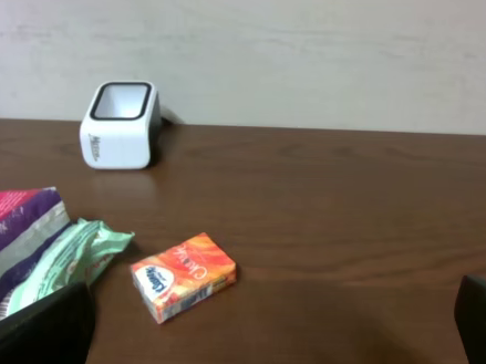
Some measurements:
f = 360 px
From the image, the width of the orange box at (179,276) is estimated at 72 mm.
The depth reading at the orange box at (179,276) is 286 mm.
